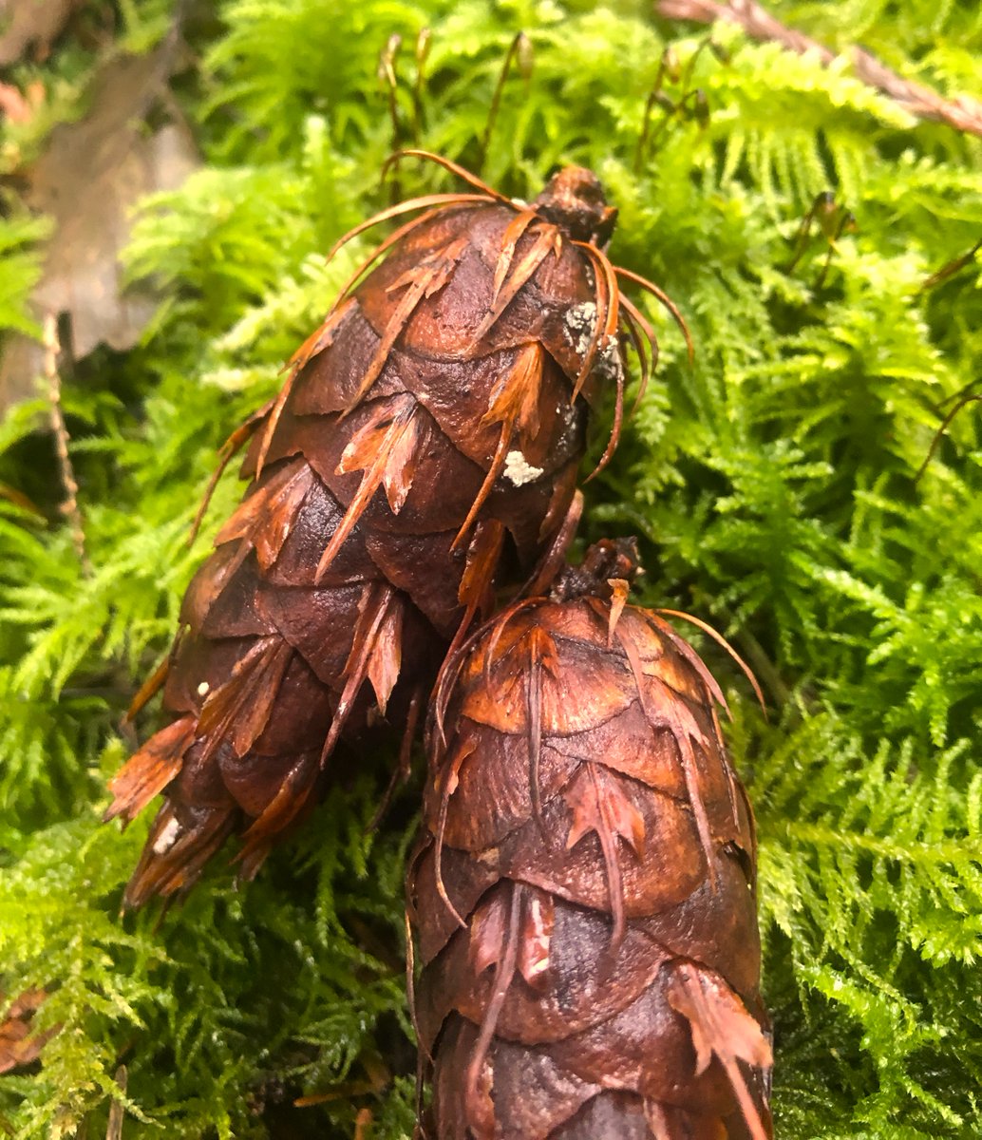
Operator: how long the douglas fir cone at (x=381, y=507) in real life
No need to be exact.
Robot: around 6cm
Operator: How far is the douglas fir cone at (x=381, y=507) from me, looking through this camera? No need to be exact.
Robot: 7cm or so.
